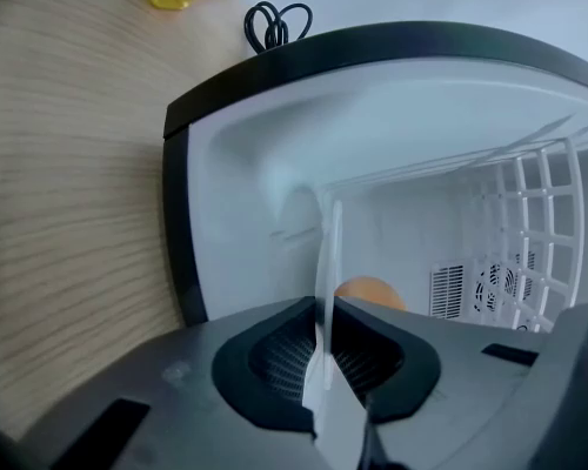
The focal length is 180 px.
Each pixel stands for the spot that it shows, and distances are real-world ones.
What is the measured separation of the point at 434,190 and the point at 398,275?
0.127 m

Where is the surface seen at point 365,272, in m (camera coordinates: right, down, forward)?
(0.099, 0.054, 0.238)

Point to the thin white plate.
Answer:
[332, 253]

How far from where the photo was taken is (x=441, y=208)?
0.613ft

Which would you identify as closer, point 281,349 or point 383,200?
point 281,349

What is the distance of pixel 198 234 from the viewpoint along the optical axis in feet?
0.219

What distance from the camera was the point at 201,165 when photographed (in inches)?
2.46

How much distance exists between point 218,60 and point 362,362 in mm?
254

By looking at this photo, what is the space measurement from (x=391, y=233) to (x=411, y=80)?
0.212 meters

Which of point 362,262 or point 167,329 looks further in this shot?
point 362,262

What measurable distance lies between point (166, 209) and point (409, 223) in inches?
9.84

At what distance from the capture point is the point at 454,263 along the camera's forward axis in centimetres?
19.0

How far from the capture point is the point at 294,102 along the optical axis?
0.153ft

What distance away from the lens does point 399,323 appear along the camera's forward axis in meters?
0.067

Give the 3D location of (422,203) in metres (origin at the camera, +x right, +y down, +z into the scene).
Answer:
(0.169, -0.038, 0.196)

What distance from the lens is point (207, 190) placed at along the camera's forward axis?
0.066m

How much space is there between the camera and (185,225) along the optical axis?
67 mm
